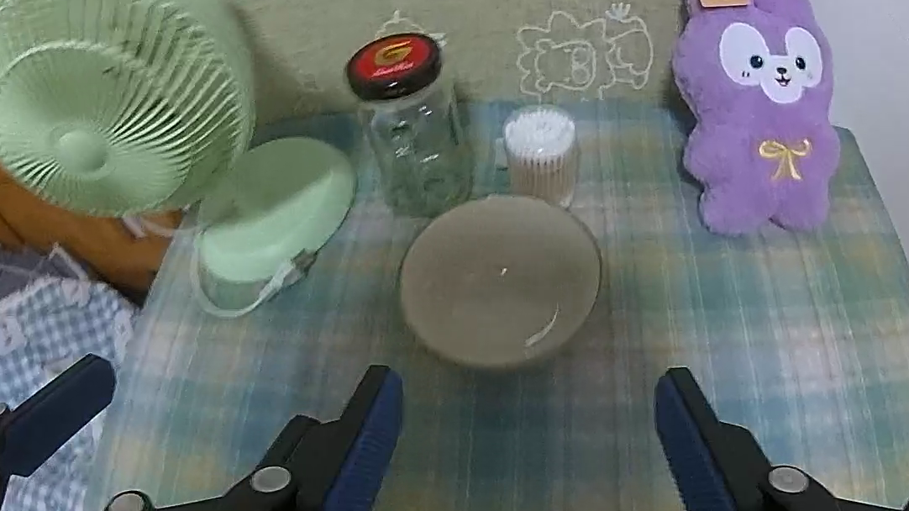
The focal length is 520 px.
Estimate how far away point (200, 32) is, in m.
0.218
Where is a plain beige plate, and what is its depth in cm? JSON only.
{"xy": [500, 278], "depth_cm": 34.0}
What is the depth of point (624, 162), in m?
0.460
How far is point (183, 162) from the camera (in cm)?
26.2
